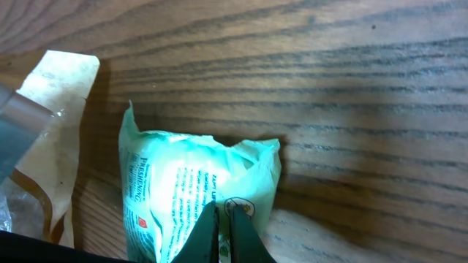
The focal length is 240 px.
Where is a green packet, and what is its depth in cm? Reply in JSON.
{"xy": [183, 171], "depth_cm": 10.0}
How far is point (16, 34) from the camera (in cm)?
20.3
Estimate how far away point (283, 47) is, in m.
0.10
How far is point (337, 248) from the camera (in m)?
0.10
